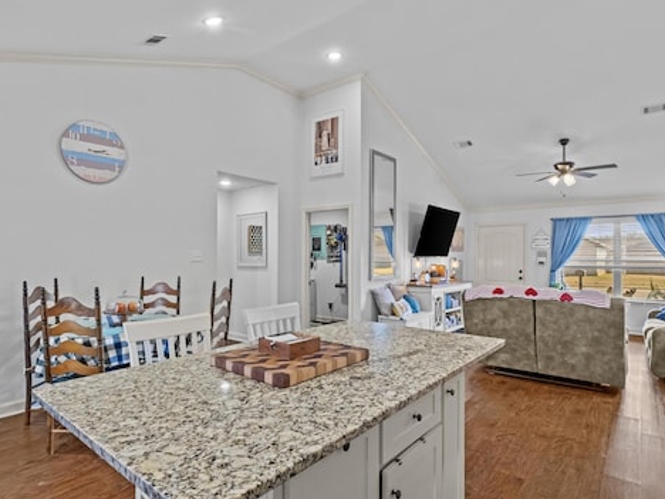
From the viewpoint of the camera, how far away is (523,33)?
428 cm

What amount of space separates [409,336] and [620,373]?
2948 millimetres

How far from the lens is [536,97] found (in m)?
5.16

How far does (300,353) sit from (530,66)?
4515mm

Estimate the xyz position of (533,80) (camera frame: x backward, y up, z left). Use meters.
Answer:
(-4.92, 1.88, -2.23)

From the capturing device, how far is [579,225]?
7.68 metres

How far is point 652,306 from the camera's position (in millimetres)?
7008

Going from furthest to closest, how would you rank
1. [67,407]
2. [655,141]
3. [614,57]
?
[655,141] > [614,57] > [67,407]

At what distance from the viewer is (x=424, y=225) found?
6.31m

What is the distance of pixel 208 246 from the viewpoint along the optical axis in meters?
4.53

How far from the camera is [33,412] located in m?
3.22

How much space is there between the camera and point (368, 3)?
3.44m

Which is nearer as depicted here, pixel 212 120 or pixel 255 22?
pixel 255 22

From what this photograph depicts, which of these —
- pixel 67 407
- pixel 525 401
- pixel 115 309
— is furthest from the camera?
pixel 525 401

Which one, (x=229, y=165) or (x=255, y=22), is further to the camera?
(x=229, y=165)

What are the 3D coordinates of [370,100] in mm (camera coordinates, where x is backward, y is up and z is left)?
(-5316, 1826, -450)

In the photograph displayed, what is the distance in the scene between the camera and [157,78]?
13.4 feet

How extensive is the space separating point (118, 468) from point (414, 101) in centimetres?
554

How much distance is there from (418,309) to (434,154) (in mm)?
2554

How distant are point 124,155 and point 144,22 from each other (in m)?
1.28

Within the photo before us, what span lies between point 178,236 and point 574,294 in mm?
3875

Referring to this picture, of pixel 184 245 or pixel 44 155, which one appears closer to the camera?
pixel 44 155

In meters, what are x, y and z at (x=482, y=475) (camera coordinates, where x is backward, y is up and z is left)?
(-2.48, -1.28, -0.85)
